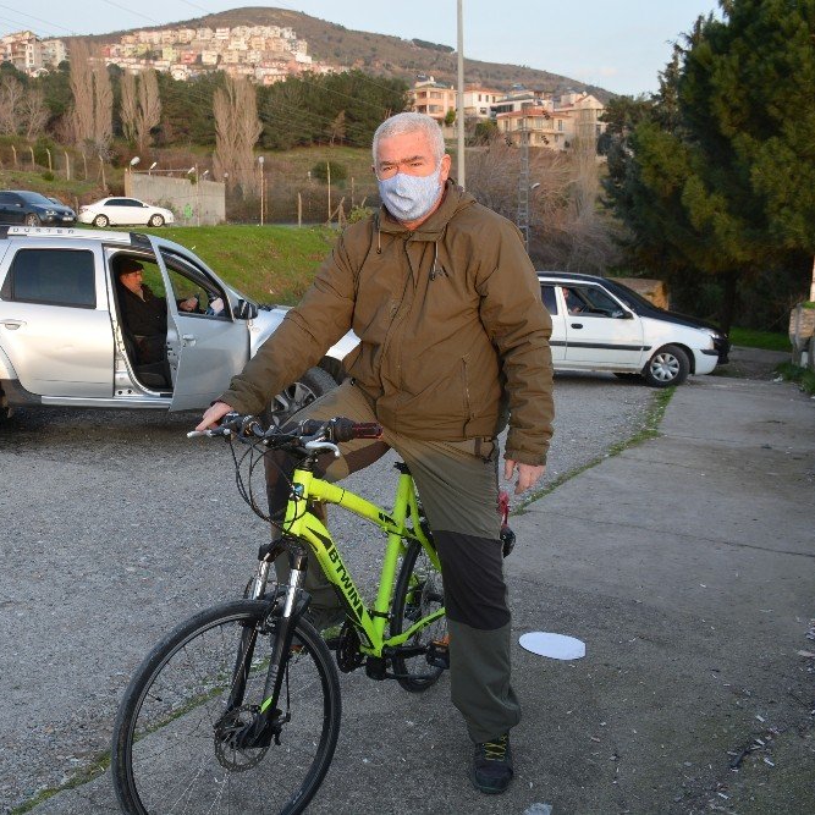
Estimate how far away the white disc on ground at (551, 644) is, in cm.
467.6
